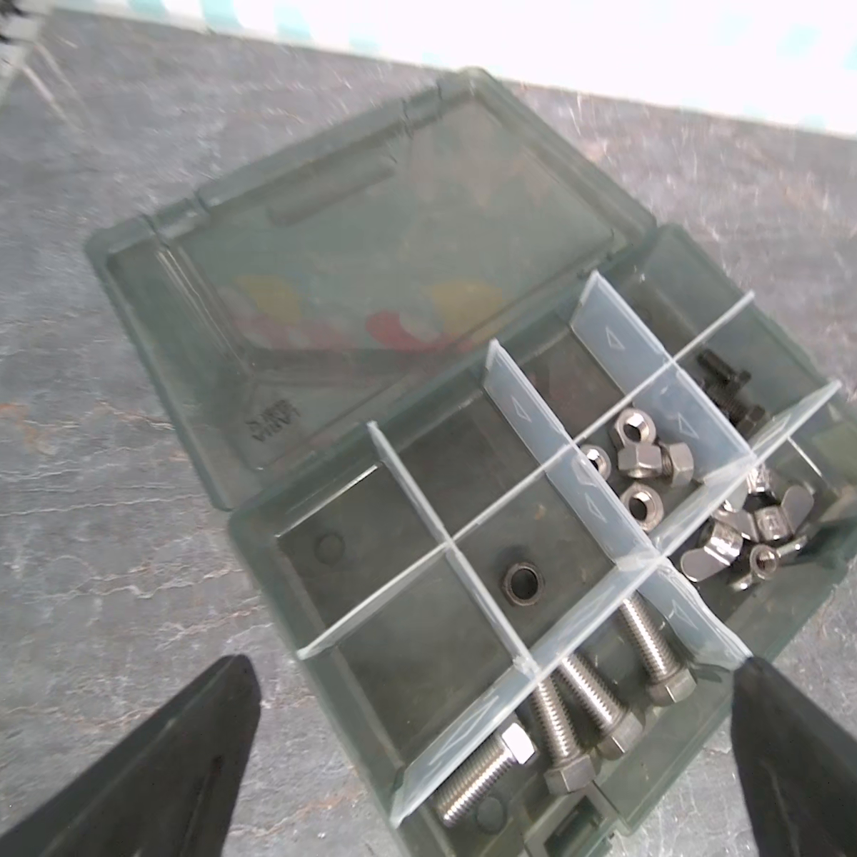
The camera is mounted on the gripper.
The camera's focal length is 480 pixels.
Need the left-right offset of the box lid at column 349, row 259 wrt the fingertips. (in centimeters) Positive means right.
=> -9
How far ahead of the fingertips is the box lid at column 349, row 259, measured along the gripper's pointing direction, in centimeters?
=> 27
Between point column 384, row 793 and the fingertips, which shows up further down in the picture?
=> point column 384, row 793
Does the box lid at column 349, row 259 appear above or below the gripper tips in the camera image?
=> above
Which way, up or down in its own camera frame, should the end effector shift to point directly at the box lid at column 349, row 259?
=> up
